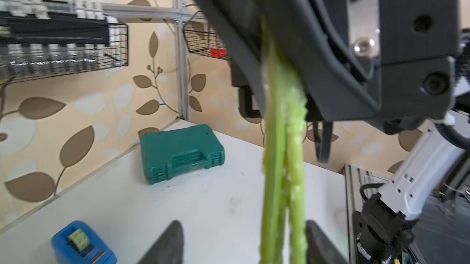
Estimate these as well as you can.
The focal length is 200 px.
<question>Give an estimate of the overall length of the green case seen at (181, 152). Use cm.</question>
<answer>23.9 cm</answer>
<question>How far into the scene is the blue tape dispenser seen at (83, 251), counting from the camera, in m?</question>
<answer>0.371 m</answer>
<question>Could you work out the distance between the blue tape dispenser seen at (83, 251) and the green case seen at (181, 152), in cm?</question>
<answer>29.9 cm</answer>
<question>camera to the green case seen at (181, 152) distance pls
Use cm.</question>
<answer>61.5 cm</answer>
